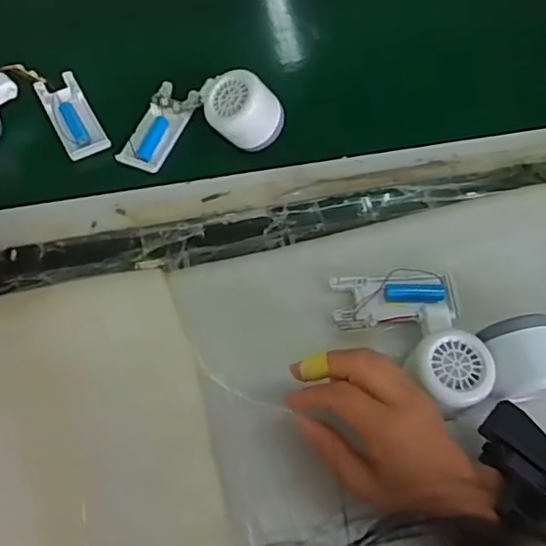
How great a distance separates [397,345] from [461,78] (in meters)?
0.420

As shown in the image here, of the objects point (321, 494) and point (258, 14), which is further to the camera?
point (258, 14)

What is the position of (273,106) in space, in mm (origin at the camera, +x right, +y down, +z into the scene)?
(0, -152, 527)

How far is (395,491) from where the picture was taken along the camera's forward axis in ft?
1.152

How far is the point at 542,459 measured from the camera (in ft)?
1.277

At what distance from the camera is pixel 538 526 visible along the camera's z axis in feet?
1.132

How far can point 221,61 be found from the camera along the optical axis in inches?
29.86

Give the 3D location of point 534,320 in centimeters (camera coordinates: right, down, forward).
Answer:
(19.6, 3.5, 43.2)

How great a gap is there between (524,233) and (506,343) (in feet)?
0.420

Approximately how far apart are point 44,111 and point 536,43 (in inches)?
20.97

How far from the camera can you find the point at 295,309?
47.1 cm

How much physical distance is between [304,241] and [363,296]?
0.074m

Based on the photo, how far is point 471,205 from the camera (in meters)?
0.523

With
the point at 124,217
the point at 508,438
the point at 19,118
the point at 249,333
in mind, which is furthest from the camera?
the point at 19,118

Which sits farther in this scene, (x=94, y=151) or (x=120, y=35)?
(x=120, y=35)

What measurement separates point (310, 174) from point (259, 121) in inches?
2.74

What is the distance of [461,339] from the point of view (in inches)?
16.62

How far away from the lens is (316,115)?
0.805 meters

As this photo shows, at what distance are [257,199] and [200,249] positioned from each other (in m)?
0.073

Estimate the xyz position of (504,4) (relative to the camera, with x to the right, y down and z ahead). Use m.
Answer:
(0.263, -0.305, 0.656)

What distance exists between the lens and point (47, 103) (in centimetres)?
56.4

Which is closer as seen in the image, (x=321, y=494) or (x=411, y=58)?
(x=321, y=494)

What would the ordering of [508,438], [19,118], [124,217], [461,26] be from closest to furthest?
[508,438] < [124,217] < [19,118] < [461,26]
